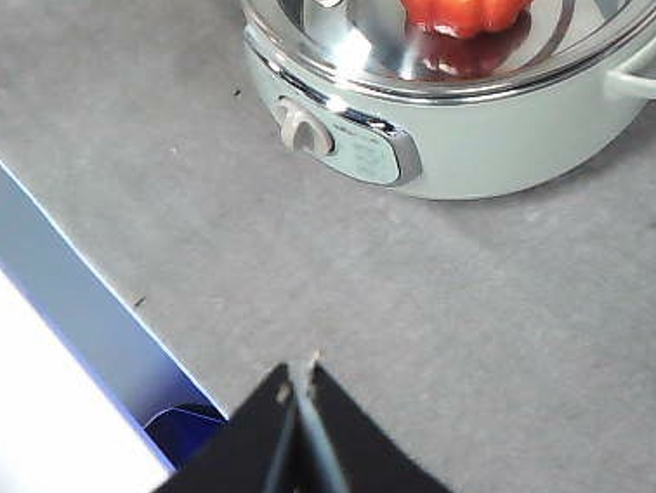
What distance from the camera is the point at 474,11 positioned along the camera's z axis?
42.4 cm

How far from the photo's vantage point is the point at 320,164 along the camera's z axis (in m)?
0.508

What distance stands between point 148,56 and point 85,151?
83 millimetres

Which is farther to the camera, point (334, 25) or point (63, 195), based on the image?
point (63, 195)

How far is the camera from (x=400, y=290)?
472 mm

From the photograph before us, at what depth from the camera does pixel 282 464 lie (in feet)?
0.340

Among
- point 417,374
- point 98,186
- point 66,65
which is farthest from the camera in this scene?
point 66,65

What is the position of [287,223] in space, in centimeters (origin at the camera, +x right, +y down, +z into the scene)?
(-2.6, -1.5, 49.8)

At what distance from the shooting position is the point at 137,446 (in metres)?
0.460

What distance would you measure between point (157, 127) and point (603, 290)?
1.004ft

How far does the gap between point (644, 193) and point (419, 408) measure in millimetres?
183

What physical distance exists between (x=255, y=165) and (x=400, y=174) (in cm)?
12.9

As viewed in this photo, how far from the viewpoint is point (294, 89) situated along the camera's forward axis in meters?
0.401

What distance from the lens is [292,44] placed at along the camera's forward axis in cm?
38.5

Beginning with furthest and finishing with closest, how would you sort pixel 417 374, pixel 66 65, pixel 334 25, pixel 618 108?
pixel 66 65
pixel 334 25
pixel 417 374
pixel 618 108

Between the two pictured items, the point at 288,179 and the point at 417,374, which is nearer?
the point at 417,374

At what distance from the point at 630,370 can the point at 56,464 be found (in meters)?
0.334

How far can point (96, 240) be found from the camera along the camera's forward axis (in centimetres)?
51.3

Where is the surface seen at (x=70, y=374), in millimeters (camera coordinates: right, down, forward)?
(-160, 79, 482)

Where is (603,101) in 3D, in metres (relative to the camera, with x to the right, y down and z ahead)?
(0.133, -0.070, 0.384)

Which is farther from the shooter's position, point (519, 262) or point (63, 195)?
point (63, 195)

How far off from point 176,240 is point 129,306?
0.169 feet

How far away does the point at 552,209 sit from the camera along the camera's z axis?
473mm
